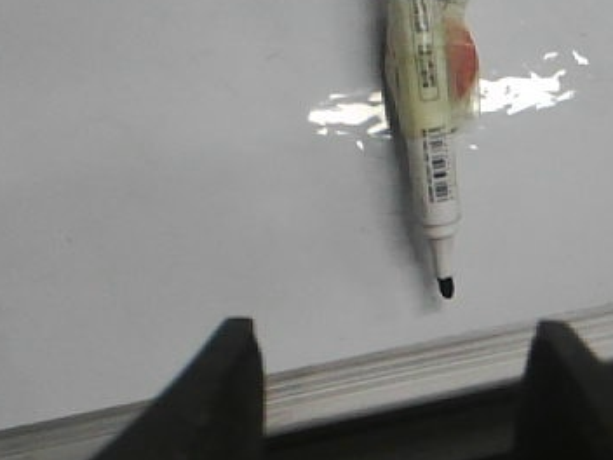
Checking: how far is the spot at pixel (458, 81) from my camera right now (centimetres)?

26.3 centimetres

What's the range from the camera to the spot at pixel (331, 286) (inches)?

11.6 inches

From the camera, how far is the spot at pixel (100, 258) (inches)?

11.4 inches

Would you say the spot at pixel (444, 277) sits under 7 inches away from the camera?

no

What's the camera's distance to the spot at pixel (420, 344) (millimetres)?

300 millimetres

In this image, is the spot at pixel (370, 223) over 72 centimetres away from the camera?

no

